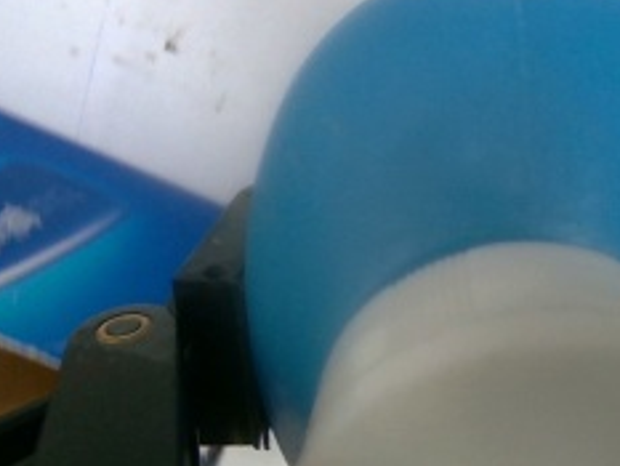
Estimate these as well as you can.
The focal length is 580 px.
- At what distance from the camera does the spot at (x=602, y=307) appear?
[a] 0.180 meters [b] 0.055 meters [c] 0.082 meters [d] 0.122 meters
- b
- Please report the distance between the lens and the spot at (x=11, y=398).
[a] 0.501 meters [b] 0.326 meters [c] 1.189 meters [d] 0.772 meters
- b
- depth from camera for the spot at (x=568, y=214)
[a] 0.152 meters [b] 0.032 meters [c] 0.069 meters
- c
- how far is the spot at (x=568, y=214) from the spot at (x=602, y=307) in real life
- 0.018 meters
